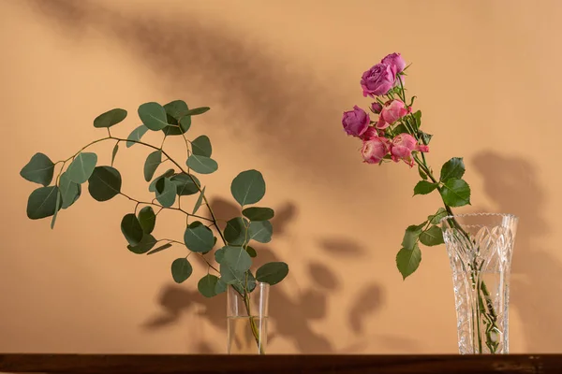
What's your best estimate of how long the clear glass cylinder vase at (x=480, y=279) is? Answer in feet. approx. 0.6 ft
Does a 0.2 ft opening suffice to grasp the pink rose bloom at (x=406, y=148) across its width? yes
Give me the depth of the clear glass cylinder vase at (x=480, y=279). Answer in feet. approx. 4.7 ft
